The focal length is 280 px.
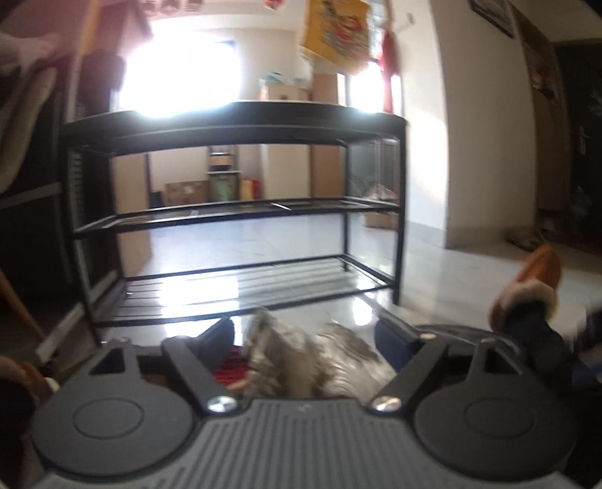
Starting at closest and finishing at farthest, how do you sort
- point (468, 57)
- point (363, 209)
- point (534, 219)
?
point (363, 209) → point (468, 57) → point (534, 219)

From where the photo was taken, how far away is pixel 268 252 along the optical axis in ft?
4.127

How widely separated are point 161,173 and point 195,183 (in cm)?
49.9

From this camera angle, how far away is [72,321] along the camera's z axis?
1.518 feet

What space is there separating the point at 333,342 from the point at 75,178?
31.11 inches

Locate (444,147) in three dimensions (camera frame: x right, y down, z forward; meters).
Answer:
(0.692, -0.521, 1.165)

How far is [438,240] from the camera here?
4.322ft

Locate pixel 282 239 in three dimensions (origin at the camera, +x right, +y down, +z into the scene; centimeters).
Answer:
(-11.0, -7.9, 151.7)

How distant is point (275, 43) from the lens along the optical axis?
294.8cm

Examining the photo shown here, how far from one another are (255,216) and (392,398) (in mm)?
517

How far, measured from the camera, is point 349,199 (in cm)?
89.7

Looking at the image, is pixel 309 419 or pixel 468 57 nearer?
pixel 309 419

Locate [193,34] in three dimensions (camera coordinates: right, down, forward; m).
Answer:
(-1.444, -2.912, 2.616)

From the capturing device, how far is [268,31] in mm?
2864

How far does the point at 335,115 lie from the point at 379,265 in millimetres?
646

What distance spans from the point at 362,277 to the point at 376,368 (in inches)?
22.86

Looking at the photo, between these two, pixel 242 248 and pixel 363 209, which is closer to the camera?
pixel 363 209

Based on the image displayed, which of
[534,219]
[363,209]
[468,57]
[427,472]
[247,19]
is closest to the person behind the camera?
[427,472]

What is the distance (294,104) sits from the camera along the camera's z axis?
19.73 inches

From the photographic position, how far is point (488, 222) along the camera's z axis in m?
1.352

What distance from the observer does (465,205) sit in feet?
4.137

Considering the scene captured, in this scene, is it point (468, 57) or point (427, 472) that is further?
point (468, 57)

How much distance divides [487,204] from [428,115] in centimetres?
59.6
